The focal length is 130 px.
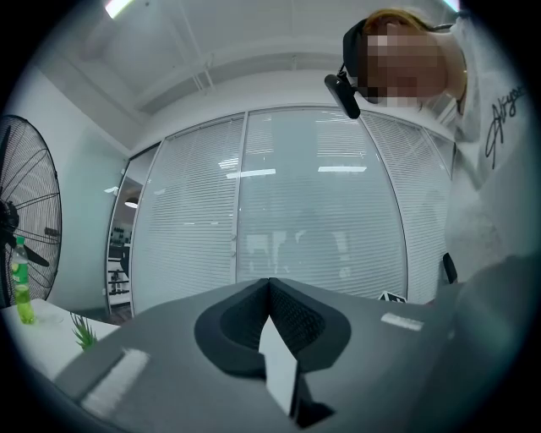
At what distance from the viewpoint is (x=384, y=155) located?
79.8 cm

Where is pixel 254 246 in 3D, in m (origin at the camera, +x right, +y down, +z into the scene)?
(-0.099, 0.186, 0.728)

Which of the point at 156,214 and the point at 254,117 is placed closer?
the point at 156,214

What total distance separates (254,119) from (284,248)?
3.904ft

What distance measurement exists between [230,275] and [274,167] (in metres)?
0.753

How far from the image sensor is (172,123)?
1.296 m

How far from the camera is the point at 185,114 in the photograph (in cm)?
131.0

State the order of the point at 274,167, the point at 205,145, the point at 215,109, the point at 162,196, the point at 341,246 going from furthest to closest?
the point at 215,109, the point at 205,145, the point at 162,196, the point at 274,167, the point at 341,246

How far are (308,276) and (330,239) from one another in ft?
0.776

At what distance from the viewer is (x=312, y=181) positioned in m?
0.798

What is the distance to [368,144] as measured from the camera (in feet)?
2.765

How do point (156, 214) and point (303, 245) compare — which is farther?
point (156, 214)

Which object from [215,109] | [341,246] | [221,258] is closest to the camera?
[341,246]

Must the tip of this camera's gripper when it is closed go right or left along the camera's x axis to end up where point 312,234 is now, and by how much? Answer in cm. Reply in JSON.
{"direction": "right", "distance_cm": 22.4}

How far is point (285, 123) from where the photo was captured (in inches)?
38.95

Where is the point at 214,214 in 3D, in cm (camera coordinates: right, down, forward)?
(-39.1, -0.3, 82.3)

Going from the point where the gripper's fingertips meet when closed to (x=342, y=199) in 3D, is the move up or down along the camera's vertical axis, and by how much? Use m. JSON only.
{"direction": "up", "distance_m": 0.153}

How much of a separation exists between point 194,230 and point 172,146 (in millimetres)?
1160

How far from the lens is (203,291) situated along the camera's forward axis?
68.5 centimetres

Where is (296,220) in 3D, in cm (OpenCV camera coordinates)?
(14.4, 3.2, 74.0)

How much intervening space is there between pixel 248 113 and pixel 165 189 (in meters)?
1.099

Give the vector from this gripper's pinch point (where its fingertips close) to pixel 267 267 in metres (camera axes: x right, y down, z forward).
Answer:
(-0.032, 0.245, 0.576)

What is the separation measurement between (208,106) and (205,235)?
1.693 meters

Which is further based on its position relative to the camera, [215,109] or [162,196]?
[215,109]

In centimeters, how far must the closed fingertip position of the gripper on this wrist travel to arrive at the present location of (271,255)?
61.9

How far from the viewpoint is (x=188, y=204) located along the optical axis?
2.892ft

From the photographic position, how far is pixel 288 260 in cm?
68.2
